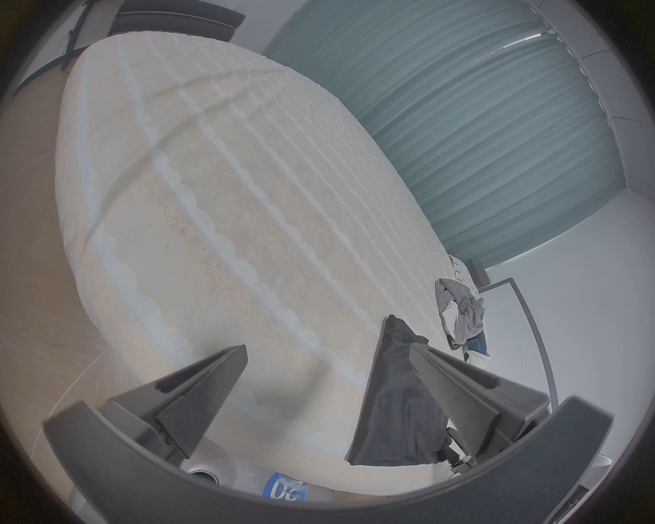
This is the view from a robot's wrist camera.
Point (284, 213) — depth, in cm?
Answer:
About 20.4 cm from the camera.
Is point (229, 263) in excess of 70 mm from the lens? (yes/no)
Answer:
Yes.
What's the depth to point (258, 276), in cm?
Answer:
The depth is 15.1 cm.
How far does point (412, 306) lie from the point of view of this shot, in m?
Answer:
Close to 0.357 m.
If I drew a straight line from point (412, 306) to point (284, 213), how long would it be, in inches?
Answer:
I get 12.7 in.
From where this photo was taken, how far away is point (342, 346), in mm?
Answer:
The depth is 185 mm.
